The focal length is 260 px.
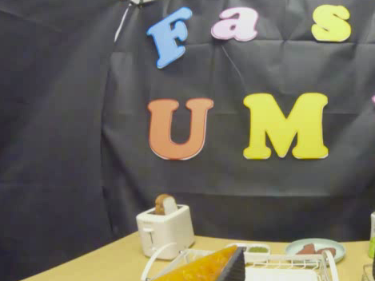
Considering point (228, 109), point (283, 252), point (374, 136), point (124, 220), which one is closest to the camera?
point (283, 252)

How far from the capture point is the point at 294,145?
3.186 ft

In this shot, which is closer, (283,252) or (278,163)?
(283,252)

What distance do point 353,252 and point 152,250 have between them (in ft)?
2.157

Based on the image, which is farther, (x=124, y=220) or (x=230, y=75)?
(x=124, y=220)

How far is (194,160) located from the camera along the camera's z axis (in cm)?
111.9

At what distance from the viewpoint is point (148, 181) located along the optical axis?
3.905 feet

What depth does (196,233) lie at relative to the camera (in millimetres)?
1094

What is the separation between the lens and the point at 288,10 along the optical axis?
1.040 meters

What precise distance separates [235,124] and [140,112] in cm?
47.7

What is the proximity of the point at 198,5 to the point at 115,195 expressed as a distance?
1.164 m

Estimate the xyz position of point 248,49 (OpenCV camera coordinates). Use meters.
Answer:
(0.241, -0.470, 1.086)

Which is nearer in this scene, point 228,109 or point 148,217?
point 148,217

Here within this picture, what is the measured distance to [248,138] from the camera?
3.419ft

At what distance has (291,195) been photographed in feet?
3.110

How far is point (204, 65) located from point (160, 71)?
0.752 ft

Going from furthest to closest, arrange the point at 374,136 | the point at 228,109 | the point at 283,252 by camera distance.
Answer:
the point at 228,109
the point at 374,136
the point at 283,252

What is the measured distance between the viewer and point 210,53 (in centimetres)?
114.9

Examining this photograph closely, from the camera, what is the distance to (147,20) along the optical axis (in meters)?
1.321

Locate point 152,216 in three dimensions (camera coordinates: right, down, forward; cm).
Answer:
(-13.1, 26.5, 79.3)

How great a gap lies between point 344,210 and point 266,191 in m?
0.338

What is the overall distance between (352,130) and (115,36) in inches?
53.96

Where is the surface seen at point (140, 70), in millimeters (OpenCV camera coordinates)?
(-269, -391, 1270)
